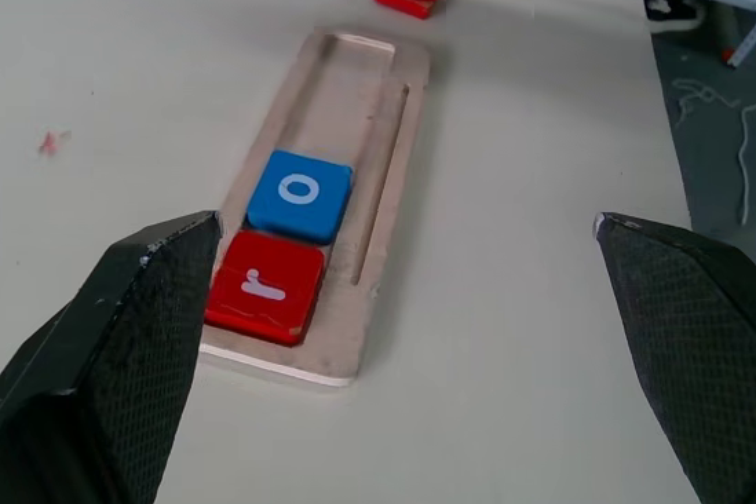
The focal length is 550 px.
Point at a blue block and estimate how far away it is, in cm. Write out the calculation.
Location: (300, 194)
Opposite edges: (256, 186), (344, 207)
Size in pixels = sqrt((344 - 256)^2 + (207 - 186)^2) = 90 px
Real size ≈ 3.1 cm
Depth = focal length * real size / size in pixels = 550 * 3.1 / 90 = 18.9 cm
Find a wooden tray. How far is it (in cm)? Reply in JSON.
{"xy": [347, 105], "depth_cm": 23.1}
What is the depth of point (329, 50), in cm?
25.5
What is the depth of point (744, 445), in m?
0.06
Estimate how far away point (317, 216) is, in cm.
18.5
